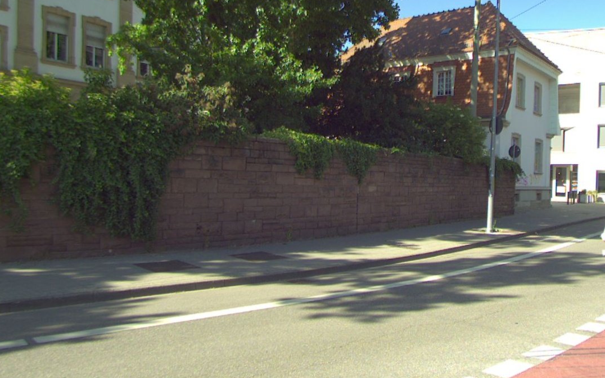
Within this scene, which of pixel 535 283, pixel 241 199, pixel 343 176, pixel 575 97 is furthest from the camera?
pixel 575 97

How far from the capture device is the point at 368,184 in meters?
16.0

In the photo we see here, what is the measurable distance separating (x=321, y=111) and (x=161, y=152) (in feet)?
30.7

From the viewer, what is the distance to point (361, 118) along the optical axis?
18986 millimetres

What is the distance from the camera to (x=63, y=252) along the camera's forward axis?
33.3ft

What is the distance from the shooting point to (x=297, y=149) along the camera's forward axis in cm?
1353

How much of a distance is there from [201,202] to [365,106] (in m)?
8.25

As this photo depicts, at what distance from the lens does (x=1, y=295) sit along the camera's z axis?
743cm

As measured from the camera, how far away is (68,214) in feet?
32.9

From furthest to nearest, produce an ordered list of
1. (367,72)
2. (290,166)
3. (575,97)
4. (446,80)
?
(575,97) > (446,80) > (367,72) > (290,166)

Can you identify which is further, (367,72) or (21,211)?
(367,72)

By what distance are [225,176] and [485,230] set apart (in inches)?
363

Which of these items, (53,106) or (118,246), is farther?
(118,246)

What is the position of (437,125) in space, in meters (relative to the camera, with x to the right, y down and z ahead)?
(5.18, -2.35, 21.15)

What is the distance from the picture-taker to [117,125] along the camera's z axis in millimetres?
10467

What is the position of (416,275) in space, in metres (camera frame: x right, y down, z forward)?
(2.03, 1.48, 9.78)

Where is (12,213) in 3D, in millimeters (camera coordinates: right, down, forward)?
(-4846, 394, 9615)

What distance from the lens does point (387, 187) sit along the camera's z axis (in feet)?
54.9

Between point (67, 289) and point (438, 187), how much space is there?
1415 centimetres

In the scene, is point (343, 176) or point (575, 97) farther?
point (575, 97)

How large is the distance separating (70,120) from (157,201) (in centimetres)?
206

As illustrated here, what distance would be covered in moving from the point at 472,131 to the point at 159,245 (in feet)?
44.2

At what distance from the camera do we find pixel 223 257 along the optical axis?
422 inches
